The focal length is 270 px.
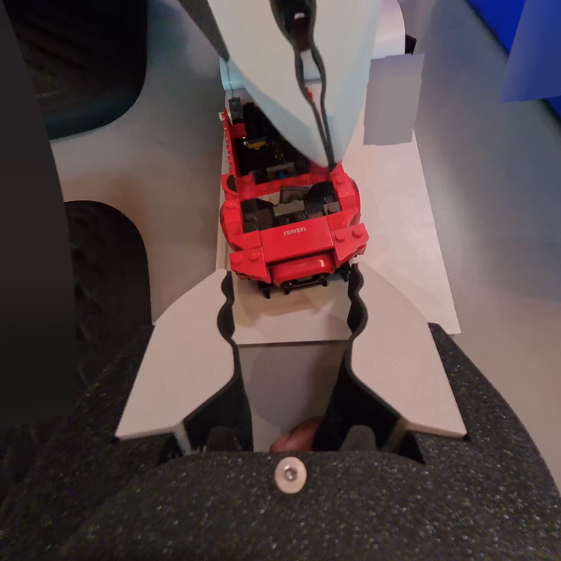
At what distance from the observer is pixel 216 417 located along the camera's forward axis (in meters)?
0.069

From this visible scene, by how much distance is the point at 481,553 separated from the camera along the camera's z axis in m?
0.038

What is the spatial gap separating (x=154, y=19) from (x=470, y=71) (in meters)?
0.270

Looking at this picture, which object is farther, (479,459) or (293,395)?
(293,395)

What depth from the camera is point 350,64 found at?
0.104 metres

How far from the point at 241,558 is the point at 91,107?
279mm

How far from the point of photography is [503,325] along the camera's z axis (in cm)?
12.9

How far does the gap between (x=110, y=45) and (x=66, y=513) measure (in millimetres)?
302

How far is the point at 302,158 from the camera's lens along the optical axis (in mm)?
160

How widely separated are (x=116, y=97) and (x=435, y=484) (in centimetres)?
28.8

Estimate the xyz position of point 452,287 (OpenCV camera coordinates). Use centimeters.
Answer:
(9.3, 0.4, 14.0)

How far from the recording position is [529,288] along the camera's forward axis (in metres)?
0.133

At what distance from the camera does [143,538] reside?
0.042m

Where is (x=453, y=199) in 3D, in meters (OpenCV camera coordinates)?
(0.103, -0.048, 0.156)

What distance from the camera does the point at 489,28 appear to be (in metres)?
0.190

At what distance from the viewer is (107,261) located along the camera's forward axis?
0.521ft

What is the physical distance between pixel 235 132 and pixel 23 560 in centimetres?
18.6

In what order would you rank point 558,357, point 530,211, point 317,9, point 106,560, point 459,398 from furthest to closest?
point 530,211 → point 558,357 → point 317,9 → point 459,398 → point 106,560

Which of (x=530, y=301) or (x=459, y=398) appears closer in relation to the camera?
(x=459, y=398)

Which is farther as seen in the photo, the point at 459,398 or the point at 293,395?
the point at 293,395

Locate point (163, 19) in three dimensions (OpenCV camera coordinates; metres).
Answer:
(-0.103, -0.233, 0.256)

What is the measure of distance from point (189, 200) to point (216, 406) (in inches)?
6.03

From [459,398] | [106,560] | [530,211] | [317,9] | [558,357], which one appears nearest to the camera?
[106,560]
